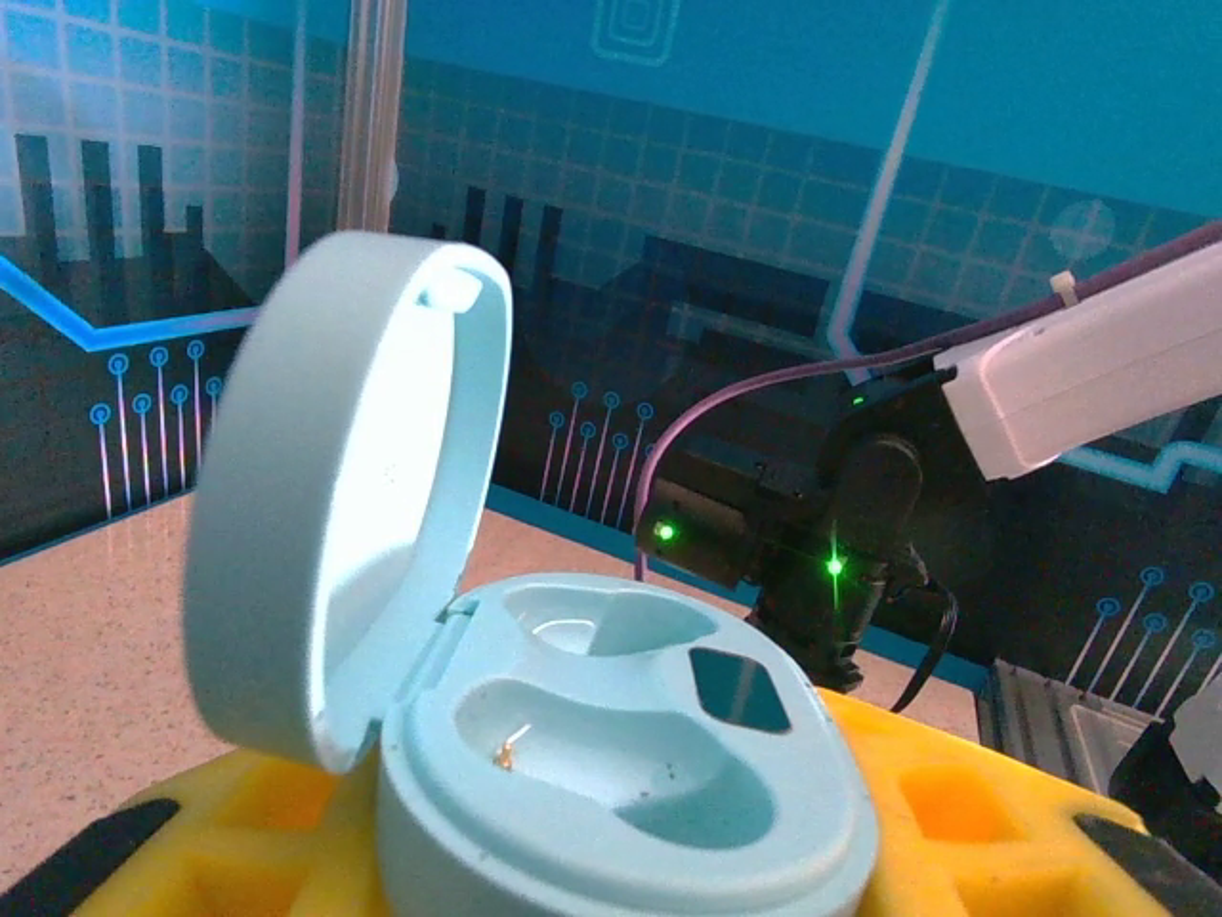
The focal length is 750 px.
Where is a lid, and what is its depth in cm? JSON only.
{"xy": [308, 526], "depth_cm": 4.6}
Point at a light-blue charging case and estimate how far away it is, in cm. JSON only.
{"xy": [575, 765], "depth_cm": 6.2}
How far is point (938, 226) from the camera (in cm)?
60.1
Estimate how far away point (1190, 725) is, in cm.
35.4
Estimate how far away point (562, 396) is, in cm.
77.3
